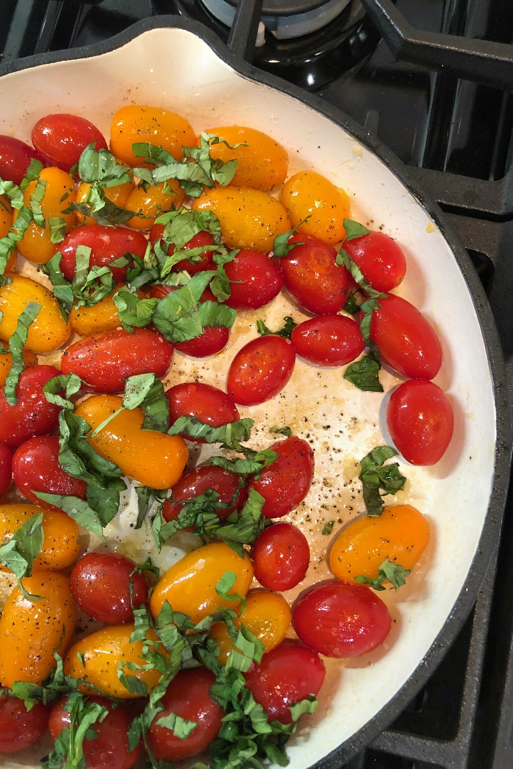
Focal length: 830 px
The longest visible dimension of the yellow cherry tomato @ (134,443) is 3.8 centimeters.
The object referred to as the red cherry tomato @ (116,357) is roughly 3.6 centimeters long.
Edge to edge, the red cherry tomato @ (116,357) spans 1.9 centimeters.
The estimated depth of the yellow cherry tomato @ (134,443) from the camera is 25.7 centimeters.
